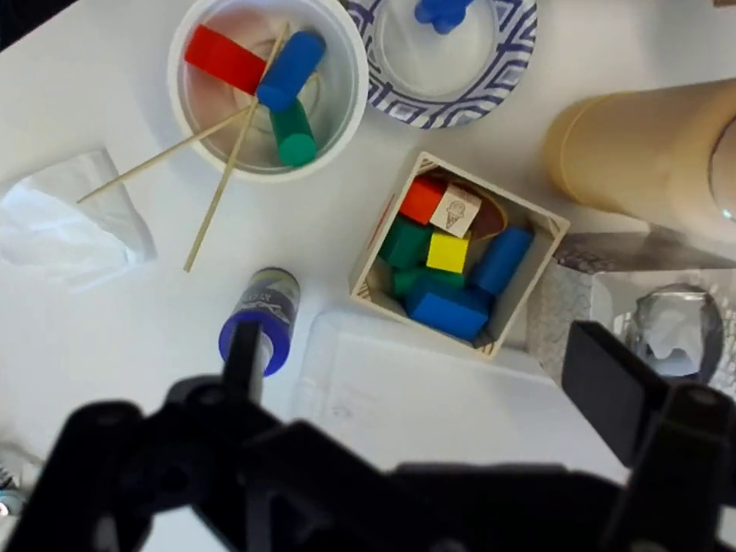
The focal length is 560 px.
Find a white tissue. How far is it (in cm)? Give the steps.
Pixel: (76, 242)
Edge pixels: (1, 252), (132, 203)
Size in pixels = sqrt((132 - 1)^2 + (252 - 203)^2) = 140 px
Real size: about 13.1 cm
Depth = focal length * real size / size in pixels = 560 * 13.1 / 140 = 52.4 cm
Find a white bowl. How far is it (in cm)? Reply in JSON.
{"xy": [338, 85], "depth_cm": 45.1}
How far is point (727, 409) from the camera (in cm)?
11.2
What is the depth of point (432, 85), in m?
0.467
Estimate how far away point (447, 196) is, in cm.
45.8
